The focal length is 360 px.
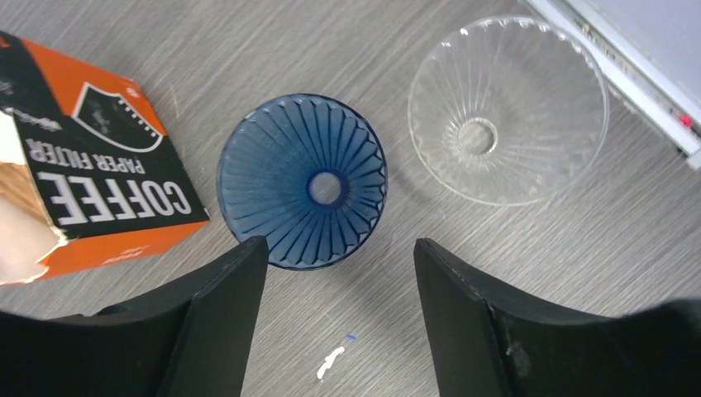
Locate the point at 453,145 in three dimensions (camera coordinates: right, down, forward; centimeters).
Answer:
(7.3, -3.9, 24.2)

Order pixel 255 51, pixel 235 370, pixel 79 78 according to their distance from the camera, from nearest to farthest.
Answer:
1. pixel 235 370
2. pixel 79 78
3. pixel 255 51

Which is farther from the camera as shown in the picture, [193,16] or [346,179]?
[193,16]

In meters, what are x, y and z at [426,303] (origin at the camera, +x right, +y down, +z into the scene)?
(0.030, 0.038, 0.133)

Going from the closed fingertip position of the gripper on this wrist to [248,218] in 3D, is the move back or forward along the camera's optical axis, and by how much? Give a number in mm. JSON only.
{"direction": "forward", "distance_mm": 61}

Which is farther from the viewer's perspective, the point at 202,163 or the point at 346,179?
the point at 202,163

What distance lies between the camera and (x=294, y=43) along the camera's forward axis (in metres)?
0.276

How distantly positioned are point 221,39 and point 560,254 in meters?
0.302

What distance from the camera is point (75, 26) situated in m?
0.304

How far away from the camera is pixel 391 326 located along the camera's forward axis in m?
0.264

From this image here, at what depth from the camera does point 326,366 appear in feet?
0.888

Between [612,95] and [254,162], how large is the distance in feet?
0.805

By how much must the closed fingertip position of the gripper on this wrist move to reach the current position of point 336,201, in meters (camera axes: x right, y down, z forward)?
(-0.004, -0.019, 0.117)

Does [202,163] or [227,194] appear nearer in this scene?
[227,194]

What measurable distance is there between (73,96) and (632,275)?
1.236 feet

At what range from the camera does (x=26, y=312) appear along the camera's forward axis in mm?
308

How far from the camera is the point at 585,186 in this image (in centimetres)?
24.5

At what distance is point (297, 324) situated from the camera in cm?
27.4

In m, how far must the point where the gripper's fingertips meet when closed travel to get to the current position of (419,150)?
0.070

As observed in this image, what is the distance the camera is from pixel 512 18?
0.178 metres

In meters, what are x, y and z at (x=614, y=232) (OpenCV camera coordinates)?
(0.184, 0.020, 0.242)

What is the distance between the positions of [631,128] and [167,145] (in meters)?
0.338

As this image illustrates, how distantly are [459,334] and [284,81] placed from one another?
0.236m

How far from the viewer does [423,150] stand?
0.187 metres

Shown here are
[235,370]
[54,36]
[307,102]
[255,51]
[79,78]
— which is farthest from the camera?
[54,36]

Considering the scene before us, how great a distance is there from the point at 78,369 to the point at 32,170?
15.5 cm

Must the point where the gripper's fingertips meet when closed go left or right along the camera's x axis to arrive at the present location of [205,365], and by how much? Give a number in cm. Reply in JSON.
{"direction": "left", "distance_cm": 3.1}
